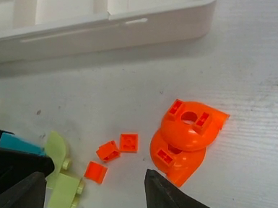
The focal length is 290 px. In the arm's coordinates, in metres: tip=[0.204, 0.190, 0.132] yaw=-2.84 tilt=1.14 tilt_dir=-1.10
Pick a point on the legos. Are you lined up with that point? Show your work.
Legos: pixel (107, 151)
Where the gripper would land if it went straight down: (144, 188)
Error right in the picture ~ -0.028 m
Error up in the picture ~ 0.033 m
Picture right, in the arm's axes = (cos(yaw), sin(yaw)) = (cos(-2.84), sin(-2.84)) = (-0.955, -0.297)
Picture up, in the arm's axes = (-sin(yaw), cos(yaw)) = (0.297, -0.955)
Move = error right * picture right + error up * picture up = -0.028 * (-0.955, -0.297) + 0.033 * (0.297, -0.955) = (0.037, -0.023) m
Target = tip + move = (0.204, 0.190) + (0.037, -0.023) = (0.241, 0.167) m
Distance to move = sqrt(0.037**2 + (-0.023)**2) = 0.044 m
Lined up (within 0.02 m)? 0.044 >= 0.02, so no
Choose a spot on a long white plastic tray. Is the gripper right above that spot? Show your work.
Long white plastic tray: pixel (74, 37)
Where the gripper would land if it went straight down: (144, 188)
Error right in the picture ~ -0.046 m
Error up in the picture ~ 0.134 m
Picture right, in the arm's axes = (cos(yaw), sin(yaw)) = (cos(-2.84), sin(-2.84)) = (-0.955, -0.297)
Picture up, in the arm's axes = (-sin(yaw), cos(yaw)) = (0.297, -0.955)
Move = error right * picture right + error up * picture up = -0.046 * (-0.955, -0.297) + 0.134 * (0.297, -0.955) = (0.084, -0.114) m
Target = tip + move = (0.204, 0.190) + (0.084, -0.114) = (0.288, 0.076) m
Distance to move = sqrt(0.084**2 + (-0.114)**2) = 0.142 m
Lined up (within 0.02 m)? 0.142 >= 0.02, so no
